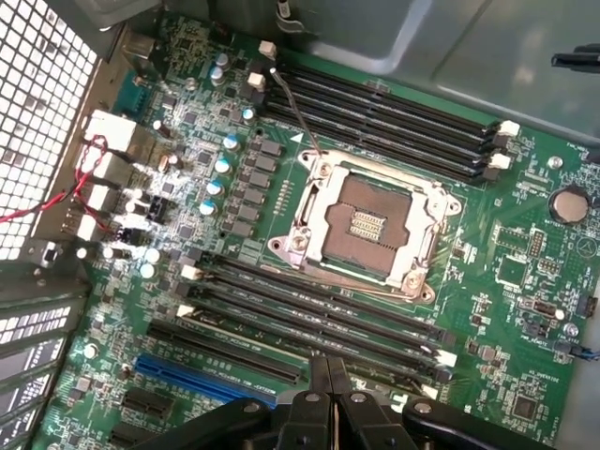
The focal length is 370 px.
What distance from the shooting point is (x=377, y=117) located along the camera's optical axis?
225 mm

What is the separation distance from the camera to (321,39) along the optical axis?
224 mm

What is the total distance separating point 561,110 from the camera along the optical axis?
20.6 centimetres

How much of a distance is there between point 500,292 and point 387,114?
12.7 centimetres

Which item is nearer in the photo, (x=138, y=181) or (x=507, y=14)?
(x=507, y=14)

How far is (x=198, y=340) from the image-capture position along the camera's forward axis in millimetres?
208

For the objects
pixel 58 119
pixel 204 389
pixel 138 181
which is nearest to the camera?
pixel 58 119

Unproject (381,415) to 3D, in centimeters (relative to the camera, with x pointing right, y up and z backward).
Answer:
(2.1, -4.9, -9.6)

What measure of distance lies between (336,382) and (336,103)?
164mm

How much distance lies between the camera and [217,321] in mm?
197

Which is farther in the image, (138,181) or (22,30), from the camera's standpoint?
(138,181)

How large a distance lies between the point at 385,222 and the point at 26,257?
19.7 cm

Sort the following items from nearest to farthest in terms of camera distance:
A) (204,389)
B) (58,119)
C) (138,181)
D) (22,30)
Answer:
(22,30) < (58,119) < (204,389) < (138,181)

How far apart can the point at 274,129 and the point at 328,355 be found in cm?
14.0

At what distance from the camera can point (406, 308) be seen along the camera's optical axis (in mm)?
220

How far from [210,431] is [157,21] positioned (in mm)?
239

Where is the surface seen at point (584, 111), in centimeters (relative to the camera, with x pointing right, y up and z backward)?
(15.6, 6.5, -19.9)

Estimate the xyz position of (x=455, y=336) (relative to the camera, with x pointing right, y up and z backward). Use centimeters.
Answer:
(8.8, -6.0, -20.6)

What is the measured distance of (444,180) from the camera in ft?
0.745

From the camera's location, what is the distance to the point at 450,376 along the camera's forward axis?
0.202m

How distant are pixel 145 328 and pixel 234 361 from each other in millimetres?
58

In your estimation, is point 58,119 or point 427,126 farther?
point 427,126

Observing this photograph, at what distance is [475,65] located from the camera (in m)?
0.195
